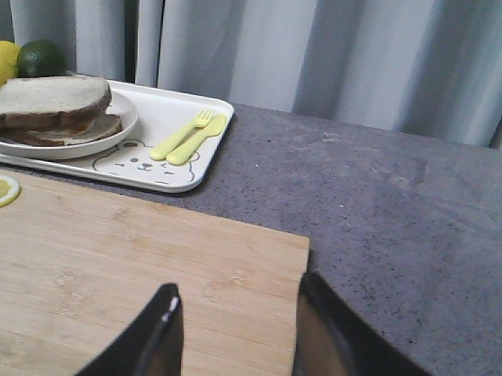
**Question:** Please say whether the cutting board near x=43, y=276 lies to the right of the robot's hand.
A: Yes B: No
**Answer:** B

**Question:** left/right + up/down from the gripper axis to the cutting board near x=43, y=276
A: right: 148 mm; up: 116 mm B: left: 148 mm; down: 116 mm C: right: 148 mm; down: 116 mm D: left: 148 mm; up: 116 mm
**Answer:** B

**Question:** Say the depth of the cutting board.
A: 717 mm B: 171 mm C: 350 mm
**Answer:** C

